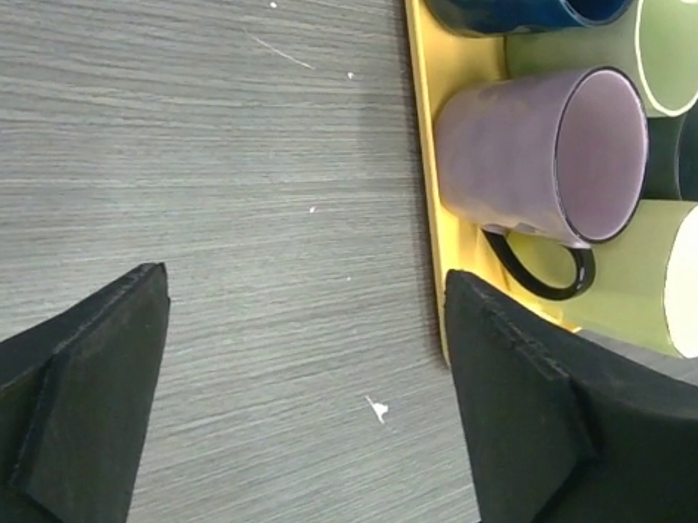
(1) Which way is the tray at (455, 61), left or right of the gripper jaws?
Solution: Right.
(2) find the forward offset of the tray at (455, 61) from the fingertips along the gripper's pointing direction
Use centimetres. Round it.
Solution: Approximately 22 cm.
